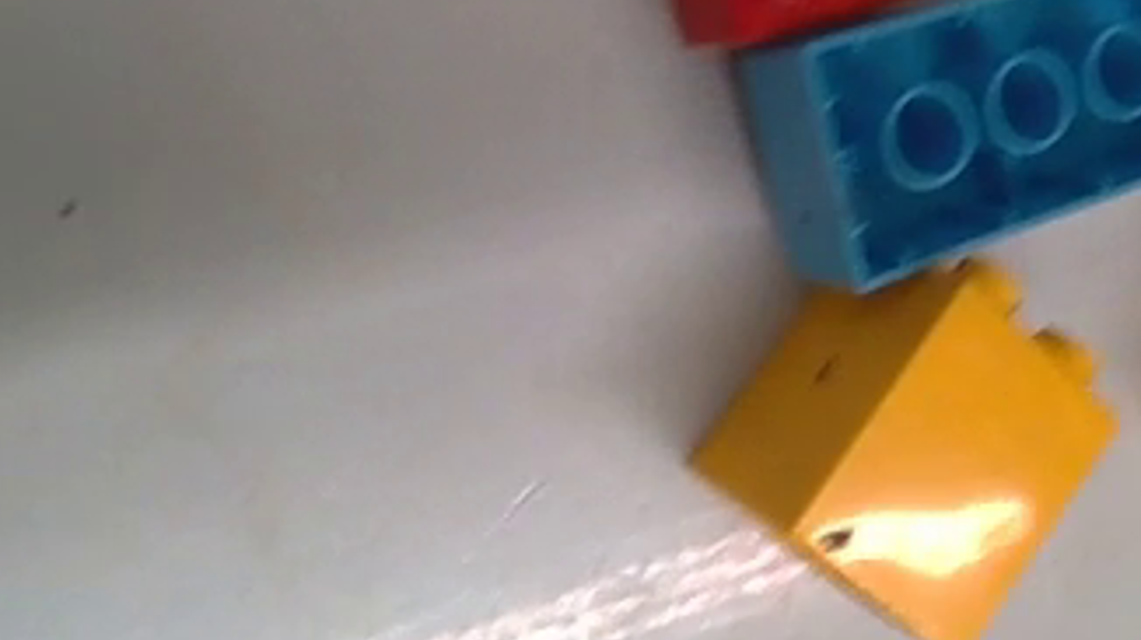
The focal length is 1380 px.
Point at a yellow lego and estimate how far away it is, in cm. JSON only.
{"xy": [918, 435], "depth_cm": 16.6}
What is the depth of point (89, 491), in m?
0.161
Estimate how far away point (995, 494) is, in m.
0.171
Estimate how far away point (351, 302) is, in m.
0.171
